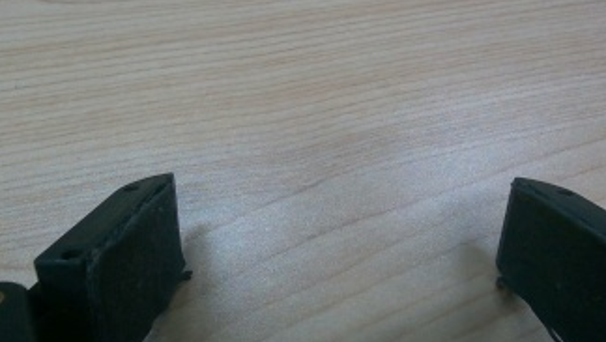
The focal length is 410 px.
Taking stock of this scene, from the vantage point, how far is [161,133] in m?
0.119

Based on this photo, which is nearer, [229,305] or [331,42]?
[229,305]

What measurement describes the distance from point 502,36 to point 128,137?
4.94 inches

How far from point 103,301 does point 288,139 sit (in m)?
0.070

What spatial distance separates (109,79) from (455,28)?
115mm

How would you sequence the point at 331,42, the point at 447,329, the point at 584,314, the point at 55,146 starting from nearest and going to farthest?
the point at 584,314 → the point at 447,329 → the point at 55,146 → the point at 331,42

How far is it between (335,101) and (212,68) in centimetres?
4.1

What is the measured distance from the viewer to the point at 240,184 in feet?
0.367

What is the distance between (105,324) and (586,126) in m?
0.135

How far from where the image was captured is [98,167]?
0.114 m

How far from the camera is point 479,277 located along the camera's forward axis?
0.100 meters

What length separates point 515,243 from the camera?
0.086 meters

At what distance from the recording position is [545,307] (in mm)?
77

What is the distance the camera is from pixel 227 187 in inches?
4.37

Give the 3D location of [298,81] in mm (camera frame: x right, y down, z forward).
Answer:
(-2, -28, 129)

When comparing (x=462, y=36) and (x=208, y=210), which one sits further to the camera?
(x=462, y=36)

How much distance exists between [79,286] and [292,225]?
5.7cm

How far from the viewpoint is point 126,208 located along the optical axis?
0.239 ft

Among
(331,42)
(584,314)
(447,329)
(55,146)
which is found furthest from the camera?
(331,42)

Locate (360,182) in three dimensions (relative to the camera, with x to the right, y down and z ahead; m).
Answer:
(0.016, 0.003, 0.112)

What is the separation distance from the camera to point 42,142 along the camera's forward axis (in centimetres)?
11.7

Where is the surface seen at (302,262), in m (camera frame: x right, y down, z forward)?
(0.000, 0.023, 0.101)
